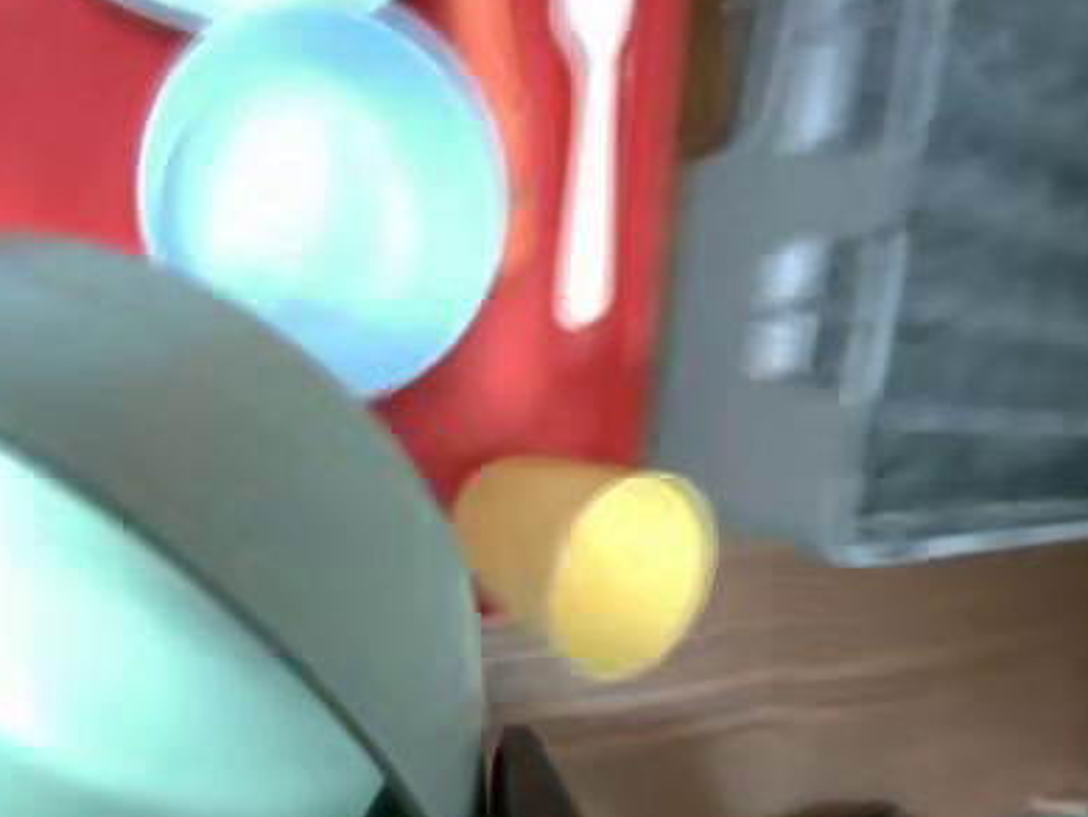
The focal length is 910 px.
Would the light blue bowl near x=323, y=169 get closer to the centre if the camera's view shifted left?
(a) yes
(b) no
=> (a)
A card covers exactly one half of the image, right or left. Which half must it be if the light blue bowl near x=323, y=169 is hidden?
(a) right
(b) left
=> (b)
